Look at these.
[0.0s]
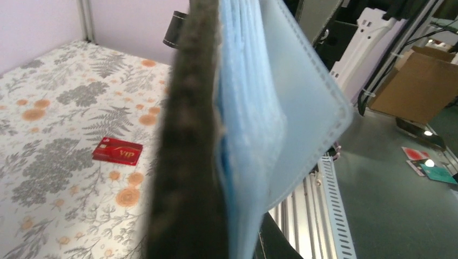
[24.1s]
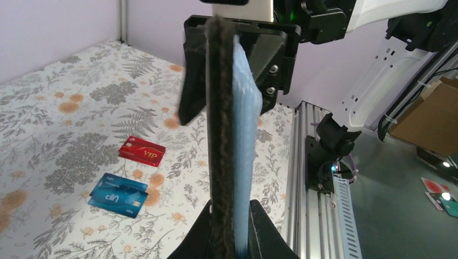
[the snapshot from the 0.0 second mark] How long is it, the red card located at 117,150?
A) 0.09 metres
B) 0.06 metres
A
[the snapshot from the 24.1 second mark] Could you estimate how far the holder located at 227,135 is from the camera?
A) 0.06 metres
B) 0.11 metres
A
